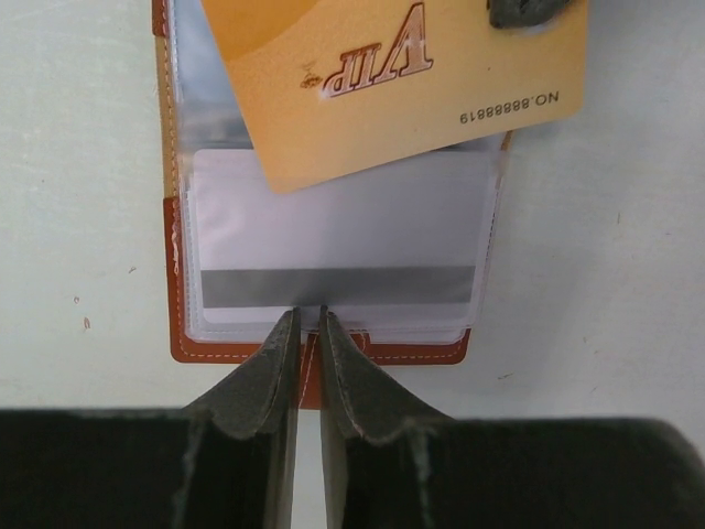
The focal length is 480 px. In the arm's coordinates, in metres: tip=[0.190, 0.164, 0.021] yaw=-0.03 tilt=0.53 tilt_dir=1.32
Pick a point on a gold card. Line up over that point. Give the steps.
Gold card: at (376, 82)
Spot straight below the gripper: (304, 301)
Error right in the image ≈ 0.015 m
Error up in the image ≈ 0.070 m
Image right, in the arm's axes = (cos(yaw), sin(yaw)) = (cos(-0.03), sin(-0.03)) = (1.000, -0.030)
Image up, in the arm's axes = (-sin(yaw), cos(yaw)) = (0.030, 1.000)
Move = error right · image right + error up · image up = 0.015 · (1.000, -0.030) + 0.070 · (0.030, 1.000) = (0.017, 0.070) m
New position = tip + move = (0.190, 0.164) + (0.017, 0.070) = (0.207, 0.234) m
Length of the move = √(0.017² + 0.070²) = 0.072 m
Lined up to begin with (within 0.02 m)? 0.072 ≥ 0.02, so no
